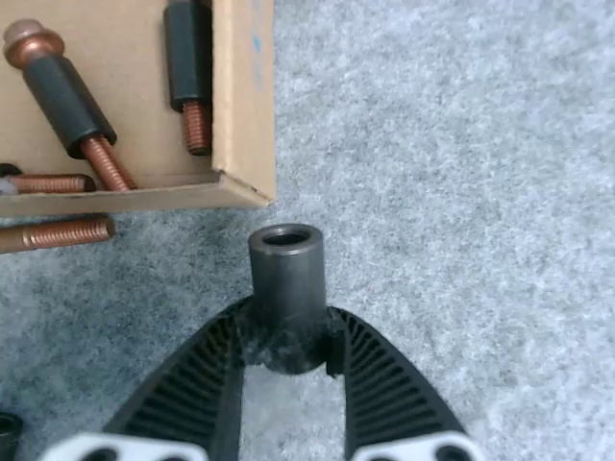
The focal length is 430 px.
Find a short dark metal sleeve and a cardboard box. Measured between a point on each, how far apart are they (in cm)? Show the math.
Short dark metal sleeve: pixel (69, 106), depth ≈ 15.3 cm
Cardboard box: pixel (113, 38), depth ≈ 16.9 cm
Offset in the image plane ≈ 3.2 cm
Depth offset = 16.9 - 15.3 = 1.6 cm
Distance = √(offset in the image plane² + depth offset²) = √(3.2² + 1.6²) = 3.6 cm
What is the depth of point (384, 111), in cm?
15.7
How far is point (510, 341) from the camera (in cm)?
14.7
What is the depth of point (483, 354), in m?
0.148
